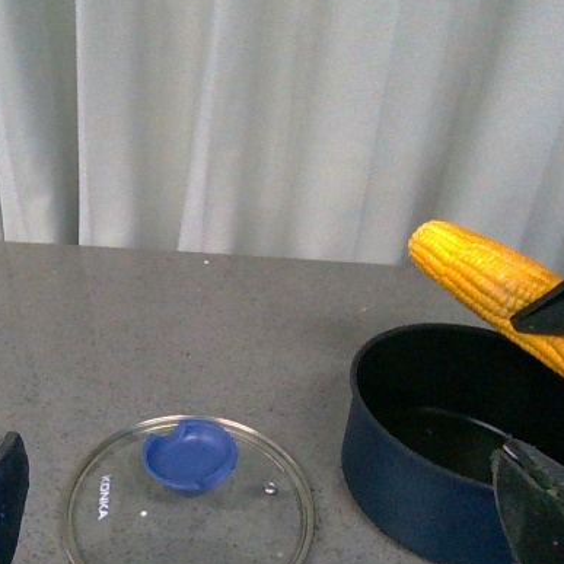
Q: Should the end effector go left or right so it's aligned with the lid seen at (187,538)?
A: Confirmed: left.
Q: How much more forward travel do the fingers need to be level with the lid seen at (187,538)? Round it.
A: Around 0.18 m to go.
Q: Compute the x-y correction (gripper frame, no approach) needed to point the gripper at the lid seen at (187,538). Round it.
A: It's 0.02 m left and 0.23 m down in the gripper's frame.
